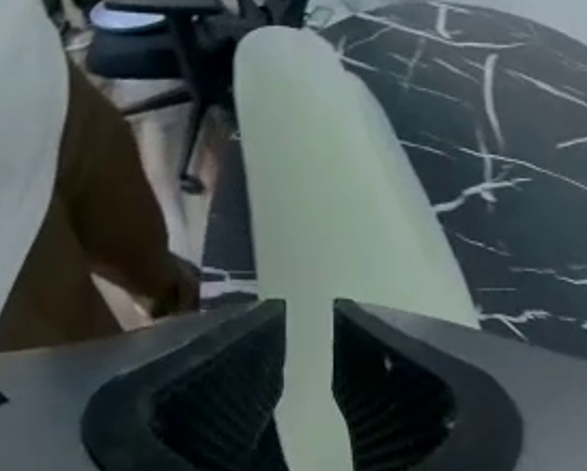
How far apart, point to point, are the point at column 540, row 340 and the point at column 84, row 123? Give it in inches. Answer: 15.8 inches.
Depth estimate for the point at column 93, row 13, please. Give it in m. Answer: 0.660 meters.
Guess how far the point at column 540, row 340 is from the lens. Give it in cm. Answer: 19.8 centimeters.
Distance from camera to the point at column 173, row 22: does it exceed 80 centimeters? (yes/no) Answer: No.
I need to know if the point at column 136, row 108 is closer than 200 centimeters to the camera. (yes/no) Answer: Yes.
